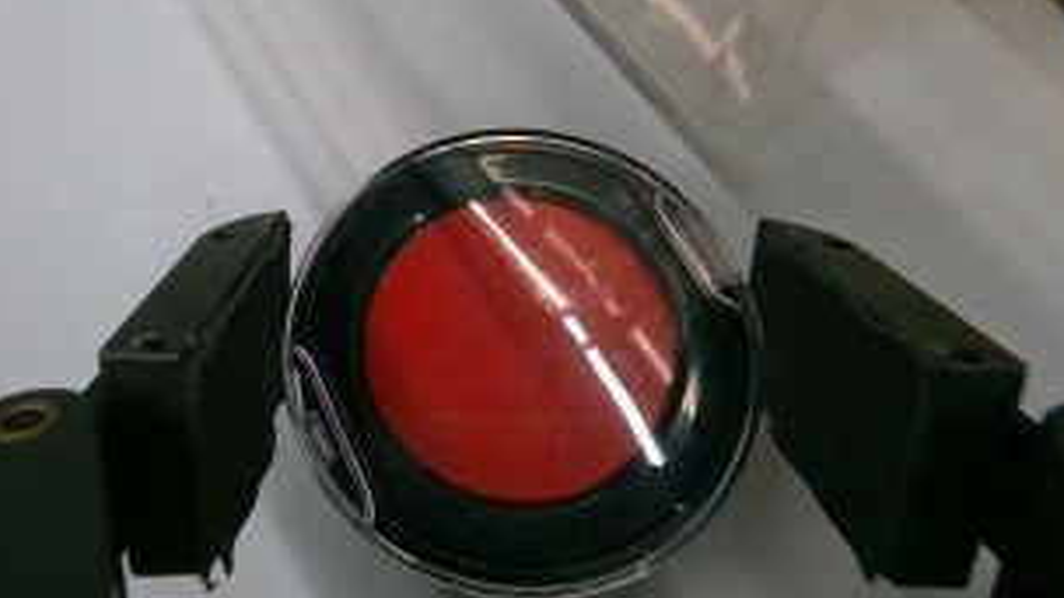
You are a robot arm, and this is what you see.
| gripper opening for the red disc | 1.4 inches |
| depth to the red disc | 3.4 inches |
